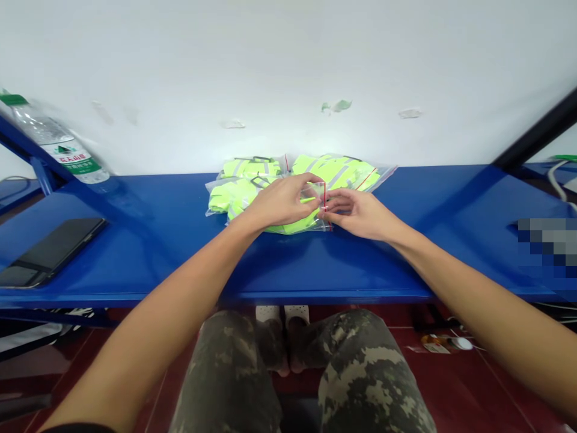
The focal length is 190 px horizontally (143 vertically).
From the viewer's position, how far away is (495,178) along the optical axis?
1.820 ft

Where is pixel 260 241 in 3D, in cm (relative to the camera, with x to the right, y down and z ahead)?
(-5.7, 6.6, 36.9)

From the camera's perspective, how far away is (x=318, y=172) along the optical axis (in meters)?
0.384

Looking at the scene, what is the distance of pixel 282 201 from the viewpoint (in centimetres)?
23.3

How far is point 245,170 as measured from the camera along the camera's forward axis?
42.5 centimetres

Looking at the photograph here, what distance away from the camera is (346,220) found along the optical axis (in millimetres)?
265

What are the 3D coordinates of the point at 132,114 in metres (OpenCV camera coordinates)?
(-0.321, -0.277, 0.365)

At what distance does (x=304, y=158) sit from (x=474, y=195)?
20.71 inches

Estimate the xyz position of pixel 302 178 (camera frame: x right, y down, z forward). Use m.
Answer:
(0.017, -0.068, 0.256)

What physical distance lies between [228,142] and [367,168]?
0.314m

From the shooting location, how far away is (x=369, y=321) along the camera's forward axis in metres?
0.443

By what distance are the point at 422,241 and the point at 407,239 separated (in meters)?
0.016

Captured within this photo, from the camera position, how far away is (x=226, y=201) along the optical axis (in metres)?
0.331

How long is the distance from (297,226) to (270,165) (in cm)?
23.1

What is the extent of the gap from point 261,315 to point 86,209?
84.0cm

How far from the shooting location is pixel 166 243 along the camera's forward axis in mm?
576

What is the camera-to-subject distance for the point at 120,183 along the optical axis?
507mm
